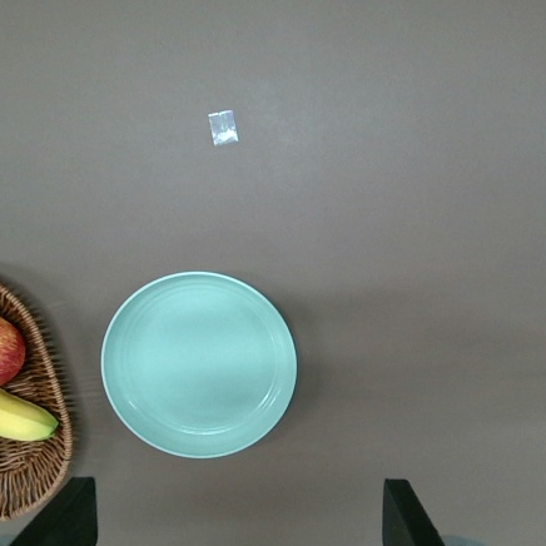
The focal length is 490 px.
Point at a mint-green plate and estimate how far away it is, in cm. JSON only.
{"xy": [199, 353], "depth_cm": 51.2}
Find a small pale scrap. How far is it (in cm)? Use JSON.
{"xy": [222, 122], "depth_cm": 47.3}
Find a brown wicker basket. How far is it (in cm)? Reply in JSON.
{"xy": [24, 472], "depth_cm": 52.9}
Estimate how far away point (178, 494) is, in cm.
54.7
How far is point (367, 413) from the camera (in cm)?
53.0
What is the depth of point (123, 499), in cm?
54.9
